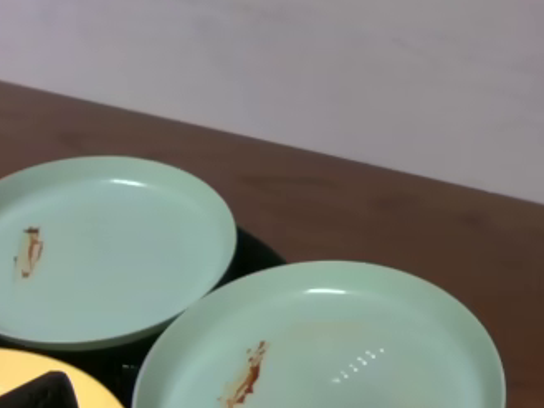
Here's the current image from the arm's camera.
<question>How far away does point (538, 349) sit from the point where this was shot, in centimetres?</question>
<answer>It's about 35.2 cm away.</answer>
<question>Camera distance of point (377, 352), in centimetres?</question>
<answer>Its depth is about 29.3 cm.</answer>
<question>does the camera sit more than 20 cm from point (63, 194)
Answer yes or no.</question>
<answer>yes</answer>
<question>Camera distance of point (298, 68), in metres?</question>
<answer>Depth: 0.582 m.</answer>
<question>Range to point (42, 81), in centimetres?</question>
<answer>67.0 cm or so.</answer>
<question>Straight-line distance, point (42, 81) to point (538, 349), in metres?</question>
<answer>Around 0.605 m.</answer>
